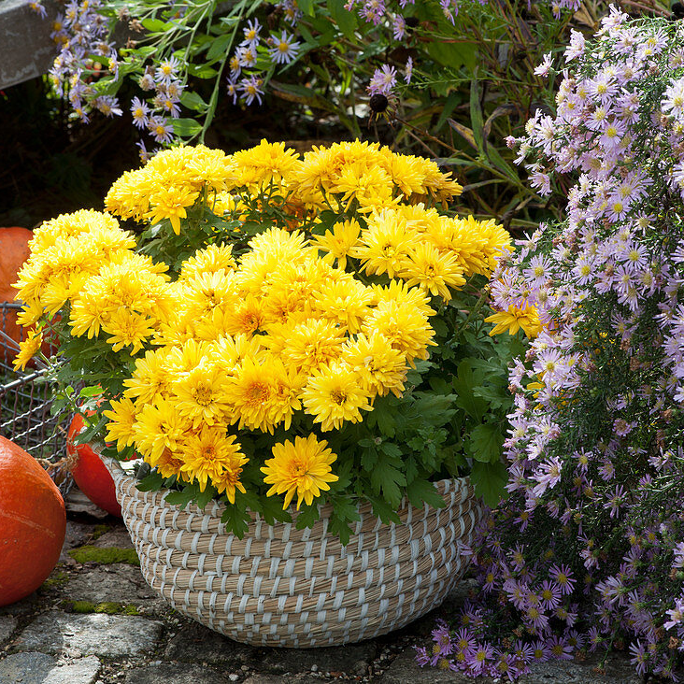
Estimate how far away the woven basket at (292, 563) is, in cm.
195.6
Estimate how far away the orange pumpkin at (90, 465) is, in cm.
224.7
